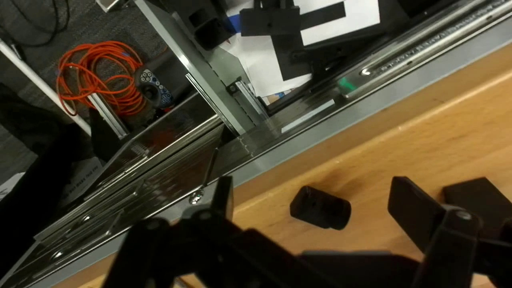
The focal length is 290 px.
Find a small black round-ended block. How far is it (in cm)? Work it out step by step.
Pixel: (320, 208)
Endpoints: (293, 198), (349, 219)
Size in pixels = sqrt((349 - 293)^2 + (219 - 198)^2) = 60 px
Actual size: about 4.7 cm
Depth = focal length * actual size / size in pixels = 290 * 4.7 / 60 = 22.7 cm
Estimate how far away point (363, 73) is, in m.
0.323
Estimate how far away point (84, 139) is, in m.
1.368
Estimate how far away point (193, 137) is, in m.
0.533
